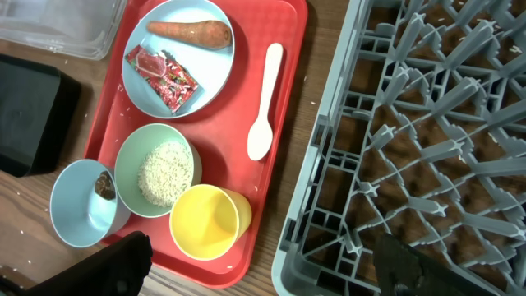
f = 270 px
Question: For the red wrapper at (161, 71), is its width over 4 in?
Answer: Nope

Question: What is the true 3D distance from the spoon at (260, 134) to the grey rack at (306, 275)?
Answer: Around 6.7 in, point to point.

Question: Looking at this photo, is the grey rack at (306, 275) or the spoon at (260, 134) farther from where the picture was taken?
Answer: The spoon, by depth.

